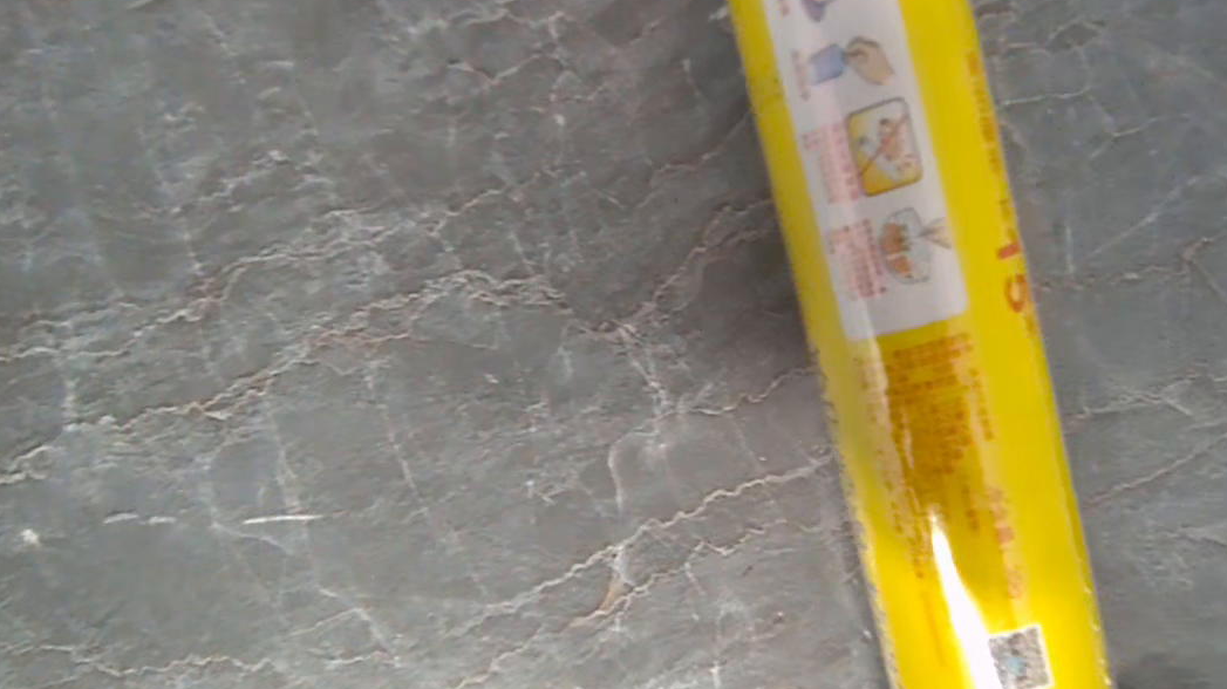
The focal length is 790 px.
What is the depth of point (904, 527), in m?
0.136
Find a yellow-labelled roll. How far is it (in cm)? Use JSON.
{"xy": [852, 15], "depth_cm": 12.5}
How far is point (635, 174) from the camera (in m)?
0.162
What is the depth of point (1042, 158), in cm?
16.5
